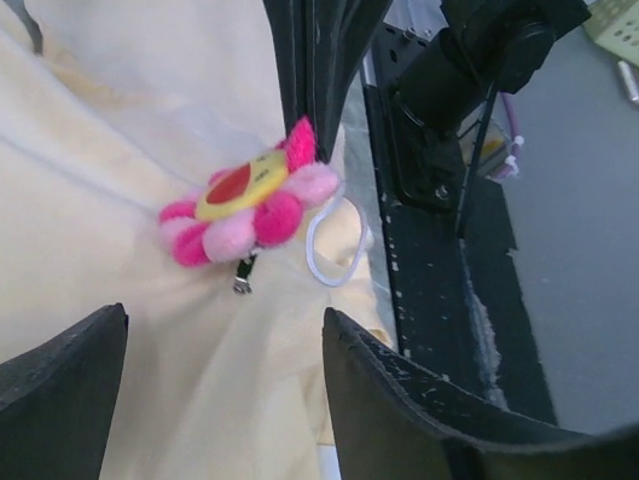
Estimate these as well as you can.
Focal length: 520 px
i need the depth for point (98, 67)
322 millimetres

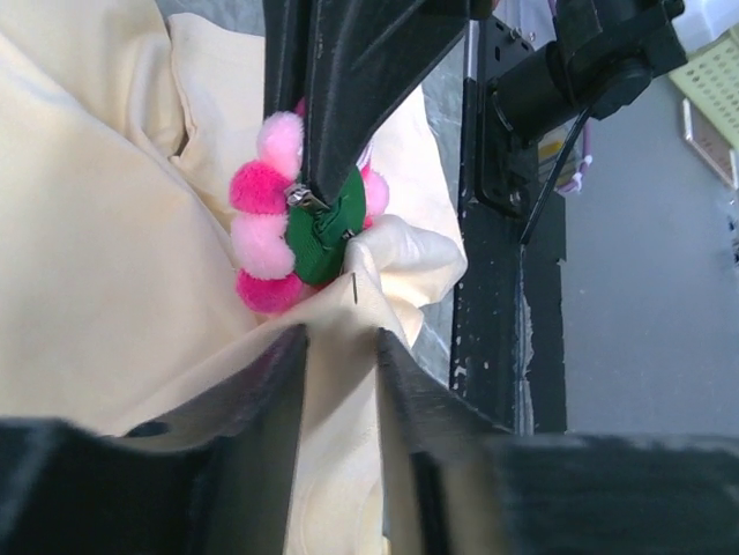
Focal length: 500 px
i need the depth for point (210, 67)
287 millimetres

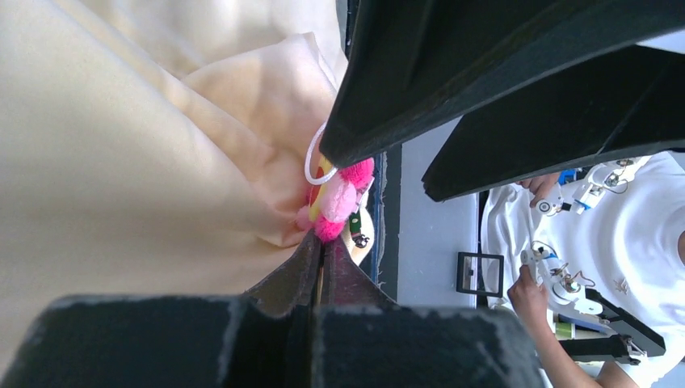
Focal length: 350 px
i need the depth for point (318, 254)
111 millimetres

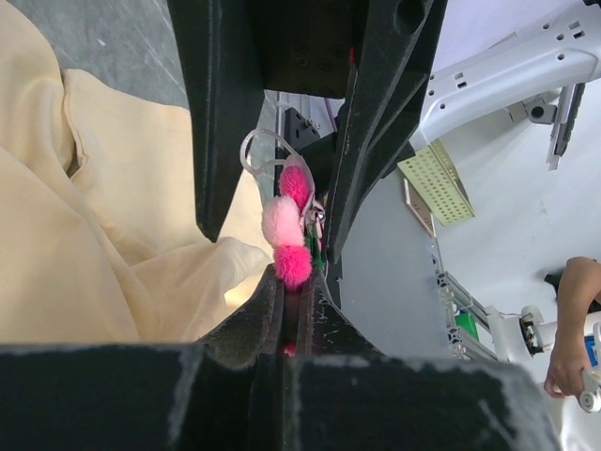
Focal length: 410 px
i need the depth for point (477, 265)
1986 millimetres

